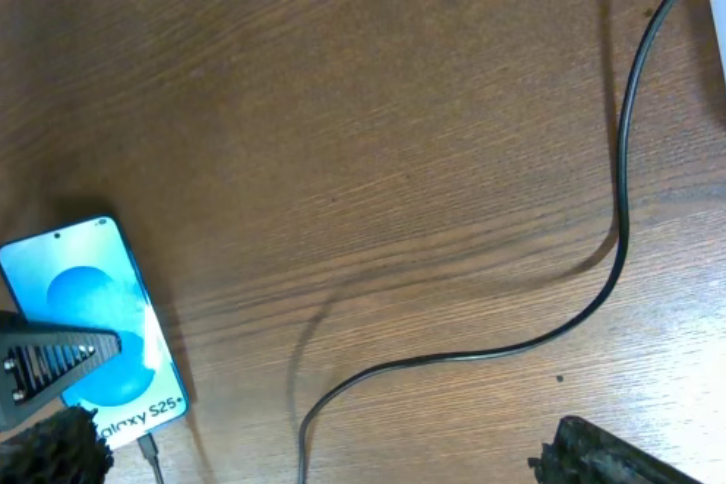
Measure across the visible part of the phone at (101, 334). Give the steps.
Actual span: about 15.3 cm
Endpoints: (51, 232), (148, 430)
Apparent span = sqrt((148 - 51)^2 + (430 - 232)^2) = 220 px
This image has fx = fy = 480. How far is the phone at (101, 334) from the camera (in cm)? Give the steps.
Distance = focal length * actual span / apparent span = 480 * 15.3 / 220 = 33.4 cm
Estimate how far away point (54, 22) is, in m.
0.320
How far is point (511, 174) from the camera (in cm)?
26.5
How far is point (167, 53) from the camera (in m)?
0.303
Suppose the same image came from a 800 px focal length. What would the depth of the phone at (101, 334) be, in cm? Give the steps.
Distance = focal length * actual span / apparent span = 800 * 15.3 / 220 = 55.6 cm
